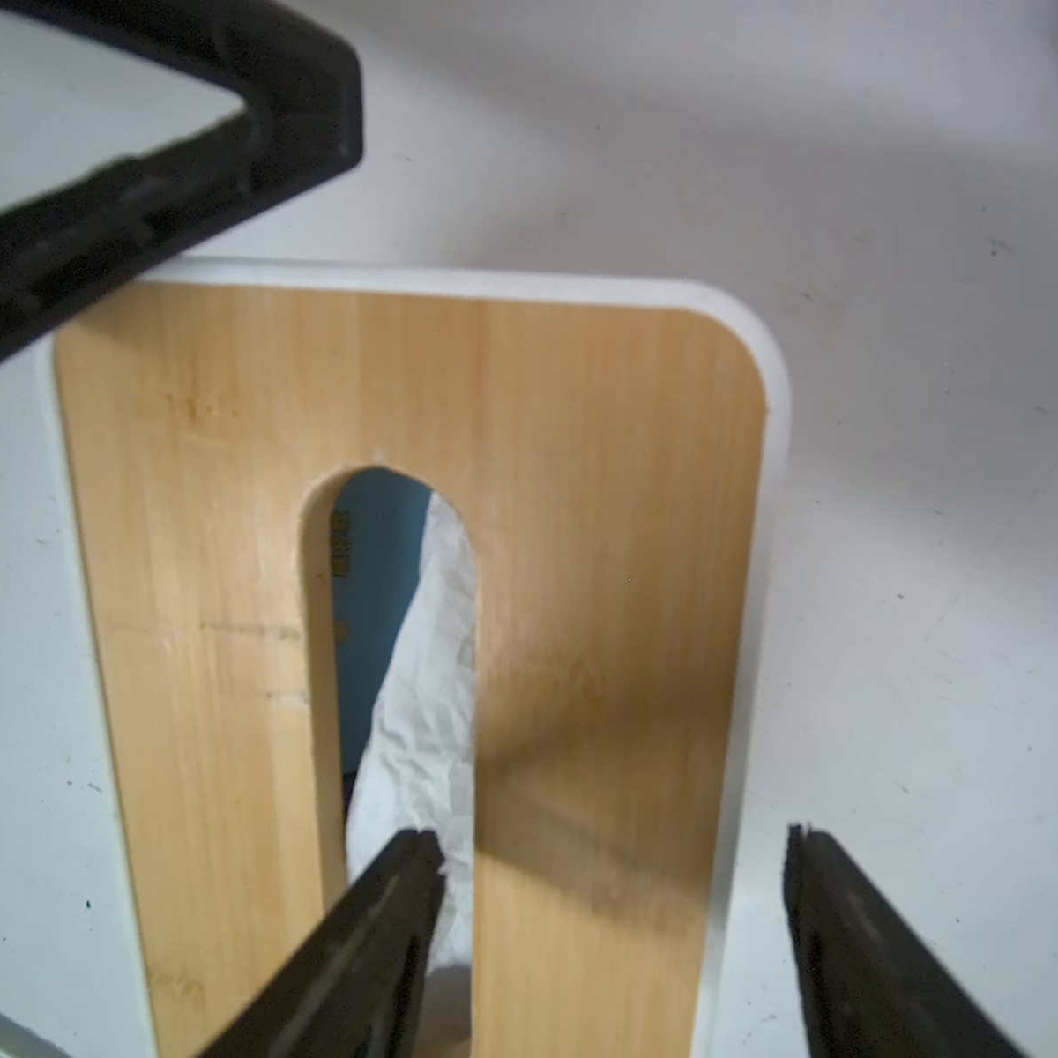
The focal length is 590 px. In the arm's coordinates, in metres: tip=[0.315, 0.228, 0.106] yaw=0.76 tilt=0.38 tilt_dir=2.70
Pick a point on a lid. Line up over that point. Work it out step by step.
Lid: at (572, 459)
Going straight down, the gripper lands at: (605, 864)
Error right in the picture ≈ -0.004 m
Error up in the picture ≈ 0.061 m
Picture right, in the arm's axes = (cos(yaw), sin(yaw)) = (cos(0.76), sin(0.76)) = (0.725, 0.689)
Picture up, in the arm's axes = (-sin(yaw), cos(yaw)) = (-0.689, 0.725)
Move = error right · picture right + error up · picture up = -0.004 · (0.725, 0.689) + 0.061 · (-0.689, 0.725) = (-0.045, 0.041) m
Target = tip + move = (0.315, 0.228) + (-0.045, 0.041) = (0.270, 0.269) m
Distance to move = √((-0.045)² + 0.041²) = 0.061 m
Already lined up (within 0.02 m)? 0.061 ≥ 0.02, so no
